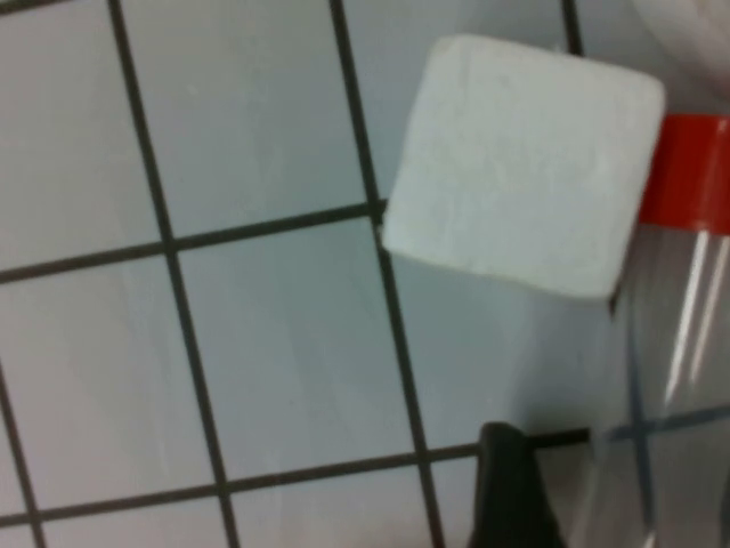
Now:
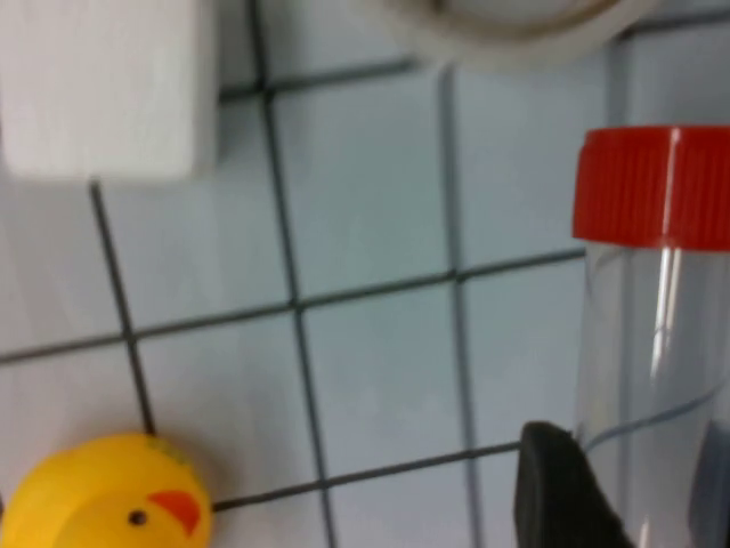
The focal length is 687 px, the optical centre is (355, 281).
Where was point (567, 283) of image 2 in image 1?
out of view
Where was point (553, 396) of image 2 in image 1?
out of view
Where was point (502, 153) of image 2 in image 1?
out of view
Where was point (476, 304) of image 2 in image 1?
out of view
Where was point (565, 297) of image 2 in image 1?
out of view
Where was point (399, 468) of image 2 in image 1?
out of view
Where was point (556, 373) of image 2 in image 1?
out of view
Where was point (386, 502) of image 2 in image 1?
out of view
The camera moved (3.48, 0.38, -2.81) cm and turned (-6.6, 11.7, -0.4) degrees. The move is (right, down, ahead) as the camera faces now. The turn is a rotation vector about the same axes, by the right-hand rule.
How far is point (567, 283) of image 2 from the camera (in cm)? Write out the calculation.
In image 1: out of view, so can't triangulate
Depth ~ 18.2 cm
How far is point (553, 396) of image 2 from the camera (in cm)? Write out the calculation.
In image 1: out of view, so can't triangulate
Depth ~ 19.2 cm
